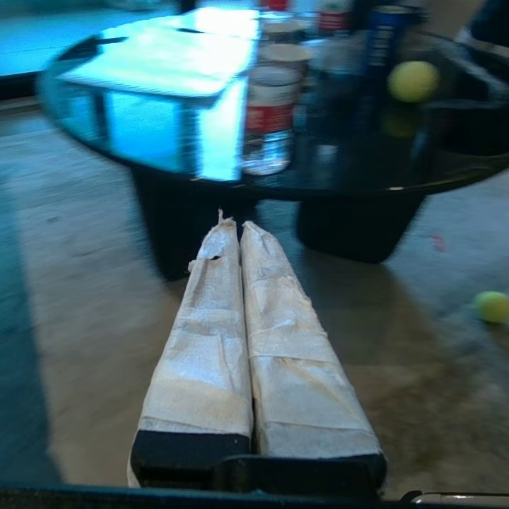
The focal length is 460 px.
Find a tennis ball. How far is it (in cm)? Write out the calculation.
Position in the image: (411, 76)
Endpoints: (387, 81), (438, 81)
Size in the image = 438 - 387 = 51 px
True size ≈ 8.5 cm
Distance = focal length · true size / size in the image = 460 · 8.5 / 51 = 76.7 cm
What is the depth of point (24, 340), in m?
0.963
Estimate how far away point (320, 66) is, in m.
0.869
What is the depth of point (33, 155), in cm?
155.2
